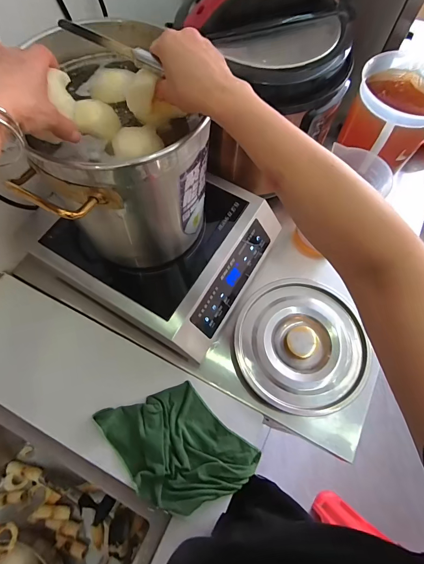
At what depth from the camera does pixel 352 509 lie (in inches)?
41.68

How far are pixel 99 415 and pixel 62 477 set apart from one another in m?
0.263

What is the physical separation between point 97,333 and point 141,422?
0.679 ft

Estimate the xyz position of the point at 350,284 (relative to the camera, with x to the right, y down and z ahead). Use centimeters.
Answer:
(13.1, 0.2, 28.3)

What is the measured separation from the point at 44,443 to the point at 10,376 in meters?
0.135

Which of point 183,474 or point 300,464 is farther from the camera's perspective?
point 300,464

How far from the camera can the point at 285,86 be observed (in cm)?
54.1

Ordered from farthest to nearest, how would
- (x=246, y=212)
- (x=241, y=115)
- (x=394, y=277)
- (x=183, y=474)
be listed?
(x=246, y=212) > (x=183, y=474) > (x=241, y=115) > (x=394, y=277)

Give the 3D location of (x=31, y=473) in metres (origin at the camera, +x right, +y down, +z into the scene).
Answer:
(-0.394, 0.418, 0.654)

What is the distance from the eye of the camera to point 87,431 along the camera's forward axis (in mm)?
572

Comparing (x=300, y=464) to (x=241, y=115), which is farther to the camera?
(x=300, y=464)

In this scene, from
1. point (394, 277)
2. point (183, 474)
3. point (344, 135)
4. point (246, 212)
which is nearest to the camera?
point (394, 277)

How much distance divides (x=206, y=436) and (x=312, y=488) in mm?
898

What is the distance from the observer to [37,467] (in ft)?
2.182

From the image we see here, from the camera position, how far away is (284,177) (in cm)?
27.5

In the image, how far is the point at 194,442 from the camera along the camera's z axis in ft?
1.725

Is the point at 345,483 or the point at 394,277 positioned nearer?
the point at 394,277

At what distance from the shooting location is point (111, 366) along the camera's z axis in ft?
2.071

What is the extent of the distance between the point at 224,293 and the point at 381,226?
1.178 ft

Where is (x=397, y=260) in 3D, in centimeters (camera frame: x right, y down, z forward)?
(14.7, -1.7, 23.9)

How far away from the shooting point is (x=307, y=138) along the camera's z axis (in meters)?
0.268

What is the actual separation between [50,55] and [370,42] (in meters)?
0.705

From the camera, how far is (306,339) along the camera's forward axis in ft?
2.010
